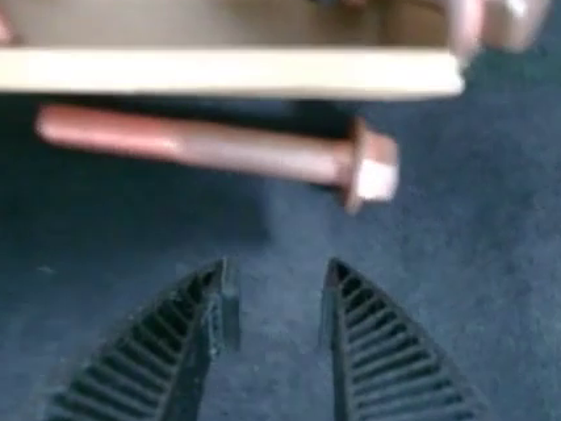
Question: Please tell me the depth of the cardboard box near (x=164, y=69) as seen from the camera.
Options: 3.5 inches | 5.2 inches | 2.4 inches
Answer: 3.5 inches

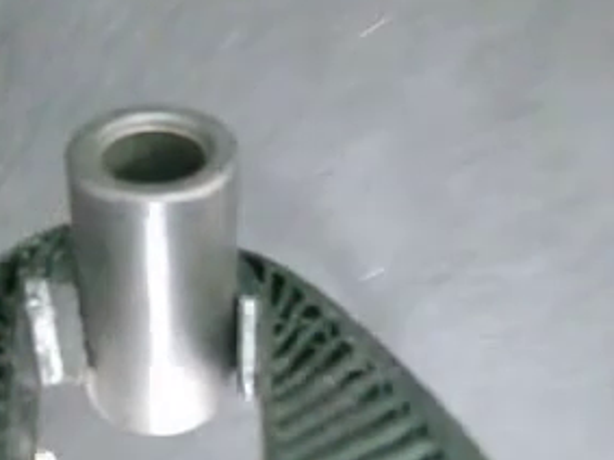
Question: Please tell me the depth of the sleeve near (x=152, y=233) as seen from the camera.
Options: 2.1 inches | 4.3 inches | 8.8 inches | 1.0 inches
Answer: 4.3 inches

